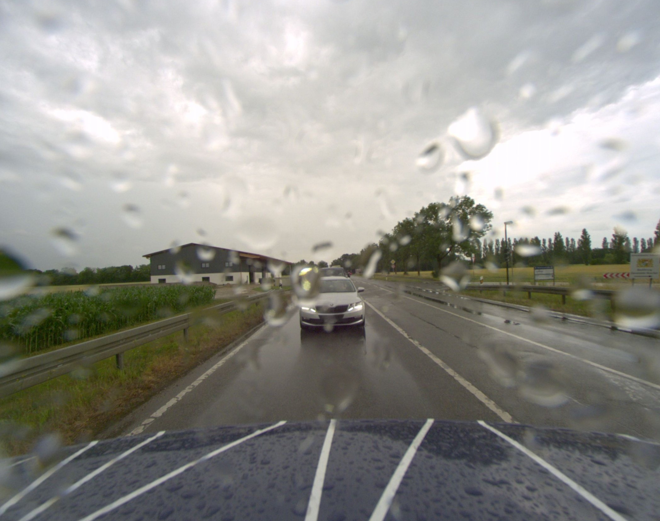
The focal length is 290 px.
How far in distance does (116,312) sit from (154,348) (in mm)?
10777

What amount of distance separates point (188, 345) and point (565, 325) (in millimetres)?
12626

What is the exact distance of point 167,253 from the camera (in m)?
71.1

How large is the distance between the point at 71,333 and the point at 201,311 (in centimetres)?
747

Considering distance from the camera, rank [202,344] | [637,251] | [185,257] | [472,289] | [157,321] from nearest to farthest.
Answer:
[202,344] → [637,251] → [157,321] → [472,289] → [185,257]

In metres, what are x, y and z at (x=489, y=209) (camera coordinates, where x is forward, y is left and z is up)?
(42.63, -23.69, 7.47)

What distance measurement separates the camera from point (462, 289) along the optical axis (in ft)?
69.0

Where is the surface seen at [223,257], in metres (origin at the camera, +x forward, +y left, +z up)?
(70.79, 25.89, 0.71)

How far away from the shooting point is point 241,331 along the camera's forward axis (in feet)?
26.5

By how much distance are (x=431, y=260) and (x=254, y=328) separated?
54.6m

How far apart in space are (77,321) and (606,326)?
17957 millimetres

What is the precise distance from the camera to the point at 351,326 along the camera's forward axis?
289 inches

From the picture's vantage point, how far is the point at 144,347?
4787 mm

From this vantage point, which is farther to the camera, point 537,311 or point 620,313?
point 537,311

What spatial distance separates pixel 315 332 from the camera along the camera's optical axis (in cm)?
776

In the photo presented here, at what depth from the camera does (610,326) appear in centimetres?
773

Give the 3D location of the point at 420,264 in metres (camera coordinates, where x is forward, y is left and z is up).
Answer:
(61.17, -19.40, -0.94)

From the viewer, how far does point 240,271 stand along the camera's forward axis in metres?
70.6

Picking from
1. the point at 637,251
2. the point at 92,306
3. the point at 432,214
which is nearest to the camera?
the point at 637,251

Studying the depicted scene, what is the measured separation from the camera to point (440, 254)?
4628 cm

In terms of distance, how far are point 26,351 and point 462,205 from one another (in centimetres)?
4649

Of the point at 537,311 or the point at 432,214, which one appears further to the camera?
the point at 432,214

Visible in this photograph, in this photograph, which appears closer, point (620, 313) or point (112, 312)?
point (620, 313)
